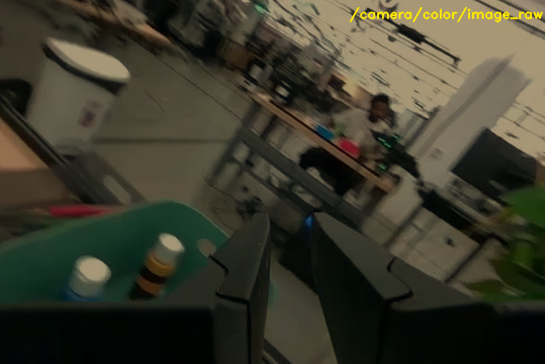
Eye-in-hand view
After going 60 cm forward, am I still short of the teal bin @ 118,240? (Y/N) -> N
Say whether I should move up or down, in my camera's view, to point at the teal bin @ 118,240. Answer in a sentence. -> In my own camera frame, to point at the teal bin @ 118,240 I have to go down.
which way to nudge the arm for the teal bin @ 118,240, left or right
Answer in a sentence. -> The side of the gripper that the teal bin @ 118,240 is on is the left.
